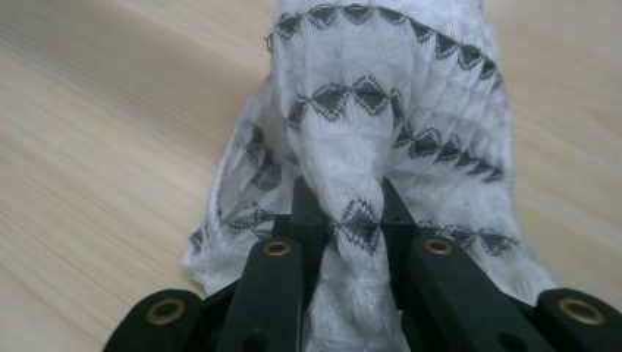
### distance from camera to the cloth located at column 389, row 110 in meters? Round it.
0.08 m

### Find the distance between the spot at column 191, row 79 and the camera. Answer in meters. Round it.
0.15 m

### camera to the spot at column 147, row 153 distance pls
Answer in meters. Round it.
0.13 m

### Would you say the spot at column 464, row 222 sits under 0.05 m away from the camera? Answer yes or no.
No

